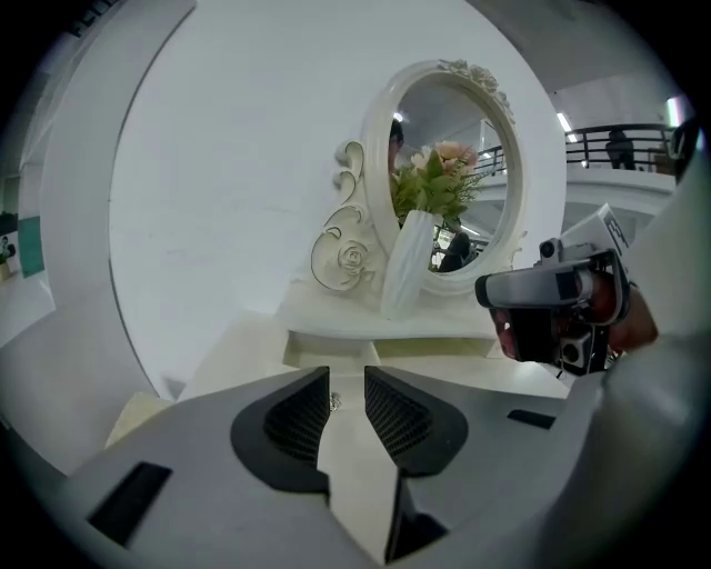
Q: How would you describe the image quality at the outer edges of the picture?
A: Dark corners with fisheye distortion
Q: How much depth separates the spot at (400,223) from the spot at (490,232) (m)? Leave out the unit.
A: 0.107
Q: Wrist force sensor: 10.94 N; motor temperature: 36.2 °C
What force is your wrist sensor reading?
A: My wrist force sensor reads 10.94 N.
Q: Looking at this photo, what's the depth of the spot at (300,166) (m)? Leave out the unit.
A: 0.303
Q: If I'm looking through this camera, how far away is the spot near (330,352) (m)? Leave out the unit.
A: 0.288
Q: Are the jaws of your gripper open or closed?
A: The gripper is open, with a gap between its jaws.
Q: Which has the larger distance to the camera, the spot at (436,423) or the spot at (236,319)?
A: spot at (236,319)
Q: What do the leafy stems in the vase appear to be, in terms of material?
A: Plant material or artificial fabric and plastic
